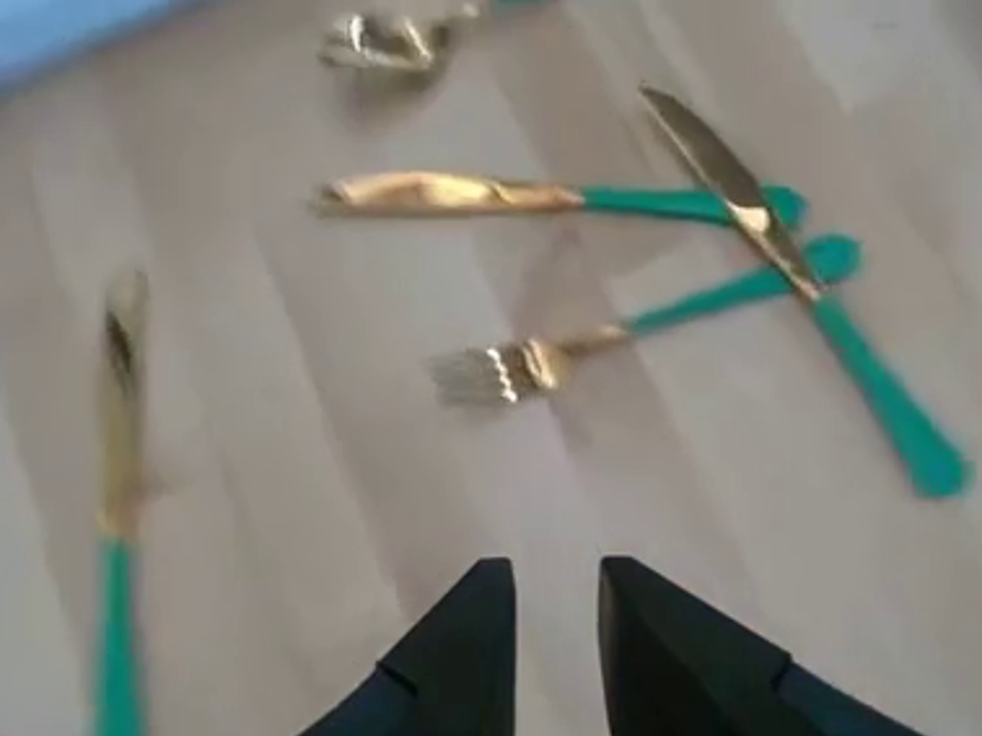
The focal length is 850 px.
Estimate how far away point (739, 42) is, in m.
0.416
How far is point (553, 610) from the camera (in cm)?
35.6
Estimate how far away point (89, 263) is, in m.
0.415
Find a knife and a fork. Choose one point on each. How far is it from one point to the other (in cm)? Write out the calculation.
Knife: at (936, 465), depth ≈ 35.5 cm
Fork: at (506, 374), depth ≈ 38.3 cm
Gap across the image ≈ 18.6 cm
Depth gap = 38.3 - 35.5 = 2.8 cm
Total distance = sqrt(gap across the image^2 + depth gap^2) = sqrt(18.6^2 + 2.8^2) = 18.8 cm
